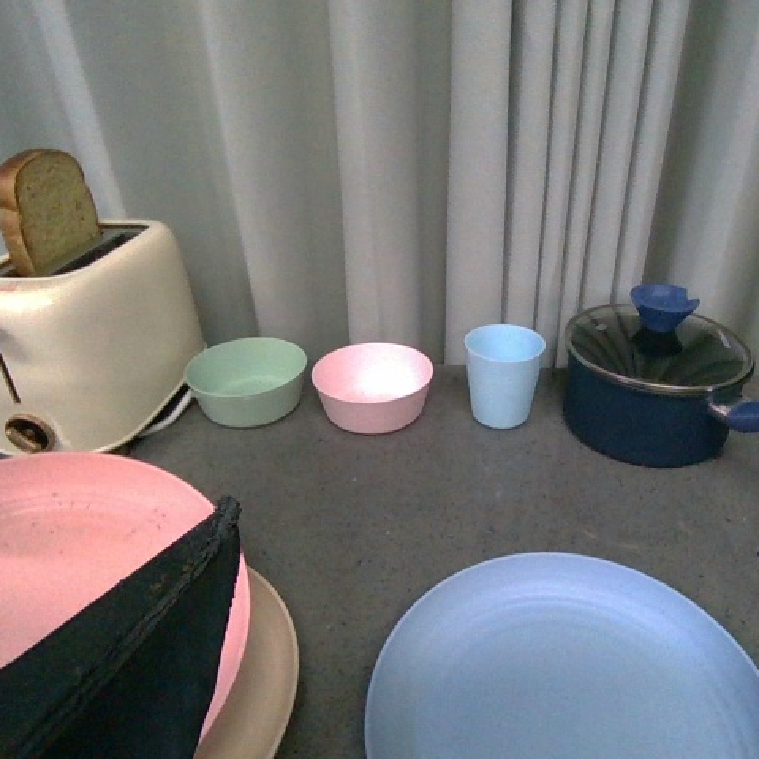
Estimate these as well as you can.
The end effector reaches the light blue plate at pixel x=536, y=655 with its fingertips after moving 1.9 inches to the right, 10.4 inches down and 6.9 inches forward.
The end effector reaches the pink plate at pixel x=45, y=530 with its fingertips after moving 10.6 inches to the left, 8.4 inches down and 9.0 inches forward.
